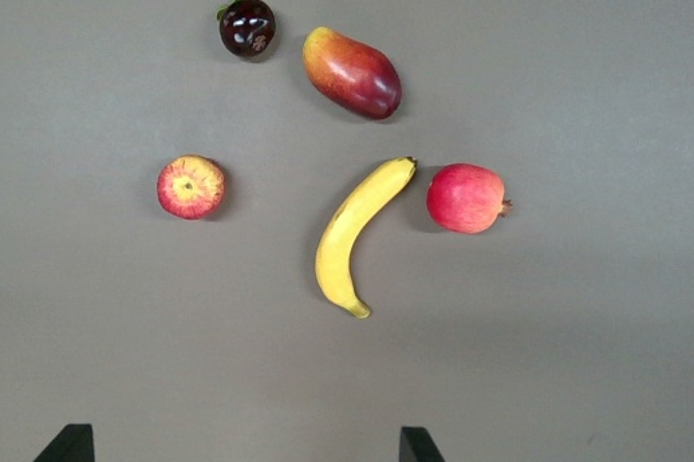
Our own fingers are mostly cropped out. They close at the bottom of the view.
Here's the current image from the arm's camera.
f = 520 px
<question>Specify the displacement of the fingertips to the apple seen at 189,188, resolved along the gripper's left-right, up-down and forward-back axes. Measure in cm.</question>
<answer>left by 8.7, up by 10.2, forward by 40.5</answer>
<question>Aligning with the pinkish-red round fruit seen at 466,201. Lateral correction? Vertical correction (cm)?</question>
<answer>right by 20.1, up by 8.7</answer>
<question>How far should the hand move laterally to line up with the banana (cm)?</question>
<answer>right by 12.6</answer>
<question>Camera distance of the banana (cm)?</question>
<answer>56.5</answer>
